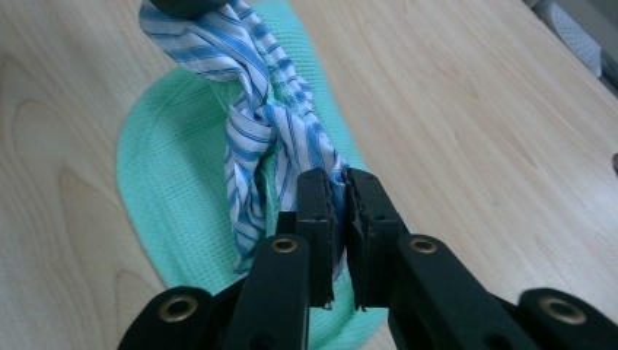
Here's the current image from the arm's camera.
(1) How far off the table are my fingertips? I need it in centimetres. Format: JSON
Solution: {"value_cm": 6.2}
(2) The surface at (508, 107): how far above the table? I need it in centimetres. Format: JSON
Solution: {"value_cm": 0.0}
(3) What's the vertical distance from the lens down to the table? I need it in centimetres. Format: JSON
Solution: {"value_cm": 15.9}
